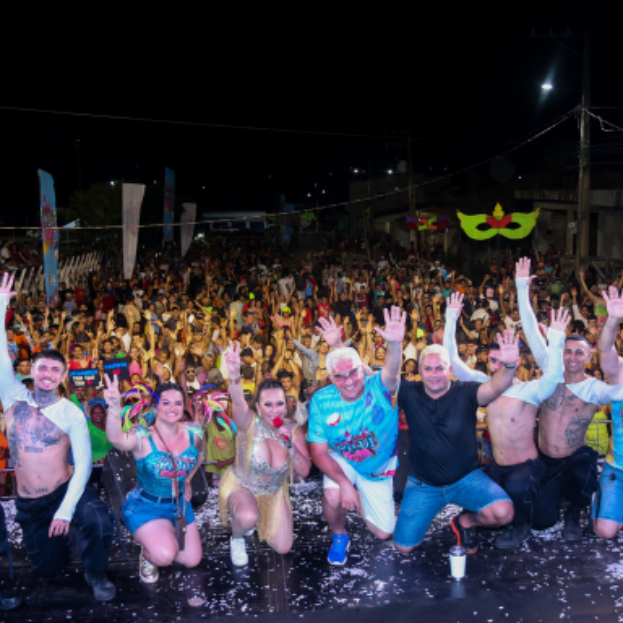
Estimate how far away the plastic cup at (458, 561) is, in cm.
366.8
